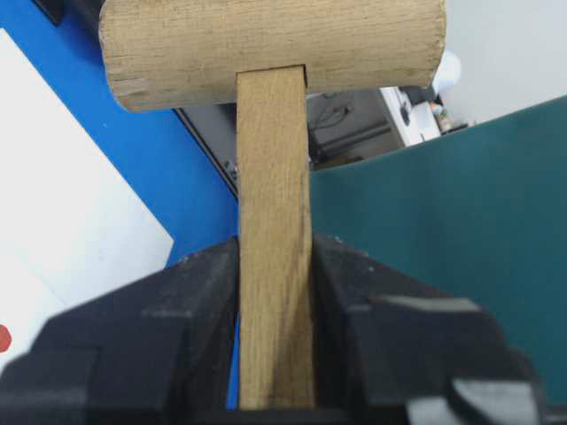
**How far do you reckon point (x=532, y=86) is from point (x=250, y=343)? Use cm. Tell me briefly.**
Measured in 3D, the distance from point (x=532, y=86) to point (x=250, y=343) is 171.4 cm.

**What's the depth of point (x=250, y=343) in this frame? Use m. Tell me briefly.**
Point (x=250, y=343) lies at roughly 0.129 m from the camera.

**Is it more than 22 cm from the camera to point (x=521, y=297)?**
yes

